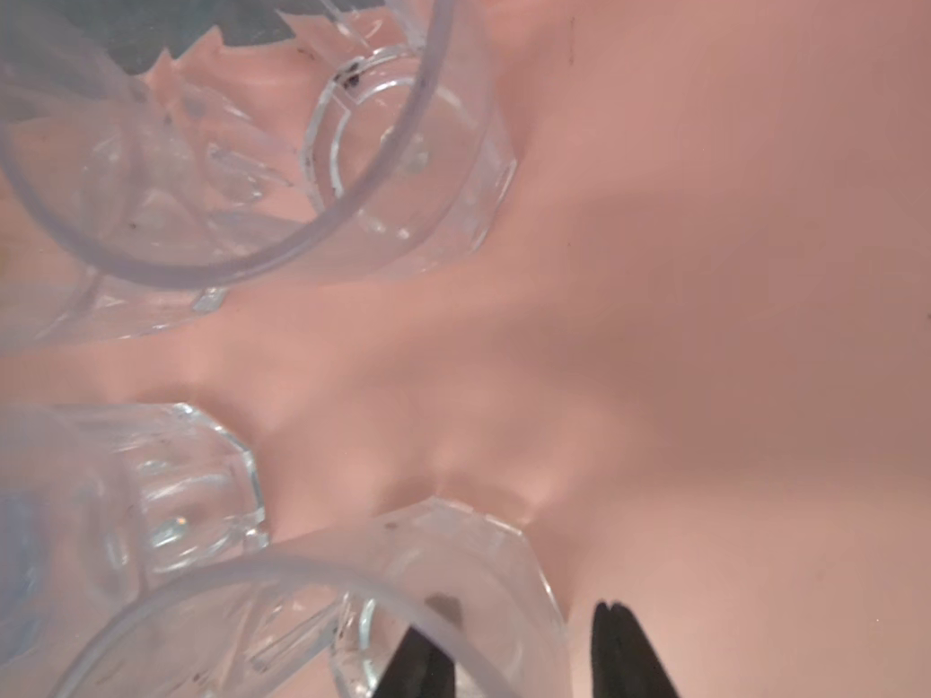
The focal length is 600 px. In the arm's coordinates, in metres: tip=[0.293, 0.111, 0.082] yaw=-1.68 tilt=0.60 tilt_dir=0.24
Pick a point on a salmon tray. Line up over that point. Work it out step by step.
Salmon tray: pixel (842, 225)
Where the gripper would land: (572, 514)
Gap right in the picture ≈ 0.072 m
Gap up in the picture ≈ 0.072 m
Picture right, in the arm's axes = (cos(yaw), sin(yaw)) = (cos(-1.68), sin(-1.68)) = (-0.109, -0.994)
Picture up, in the arm's axes = (-sin(yaw), cos(yaw)) = (0.994, -0.109)
Move = gap right × picture right + gap up × picture up = 0.072 × (-0.109, -0.994) + 0.072 × (0.994, -0.109) = (0.064, -0.079) m
Goal = tip + move = (0.293, 0.111) + (0.064, -0.079) = (0.357, 0.032) m
Distance to move = √(0.064² + (-0.079)²) = 0.102 m
Already lined up (within 0.02 m)? 0.102 ≥ 0.02, so no
